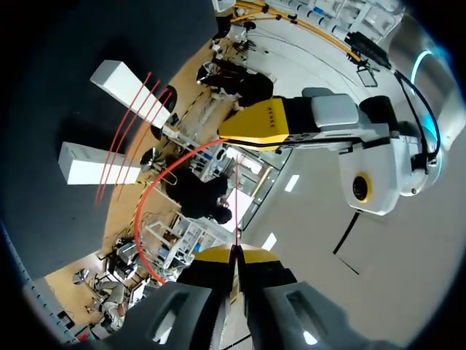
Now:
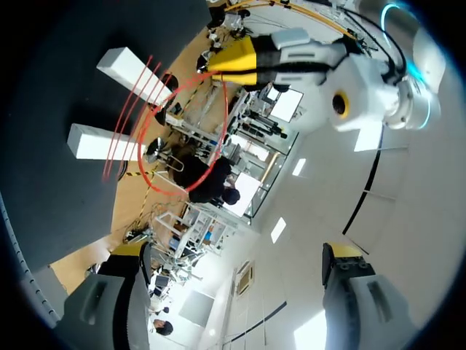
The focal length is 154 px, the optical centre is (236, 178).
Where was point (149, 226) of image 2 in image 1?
[139, 234]
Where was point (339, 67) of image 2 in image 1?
[373, 148]
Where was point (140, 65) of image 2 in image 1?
[137, 84]
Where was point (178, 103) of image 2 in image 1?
[175, 114]
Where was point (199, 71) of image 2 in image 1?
[198, 82]
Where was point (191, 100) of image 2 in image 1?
[189, 111]
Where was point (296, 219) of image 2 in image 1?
[286, 236]
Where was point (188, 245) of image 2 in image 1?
[177, 255]
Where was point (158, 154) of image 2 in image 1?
[152, 164]
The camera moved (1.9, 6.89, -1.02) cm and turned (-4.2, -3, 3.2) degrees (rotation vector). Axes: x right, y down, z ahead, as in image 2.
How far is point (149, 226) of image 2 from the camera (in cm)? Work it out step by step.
Match in image 1: (139, 234)
Lens distortion: too large to triangulate
Depth ≈ 267.2 cm
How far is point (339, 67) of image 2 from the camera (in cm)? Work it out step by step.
Match in image 1: (373, 148)
Lens distortion: too large to triangulate
Depth ≈ 9.0 cm
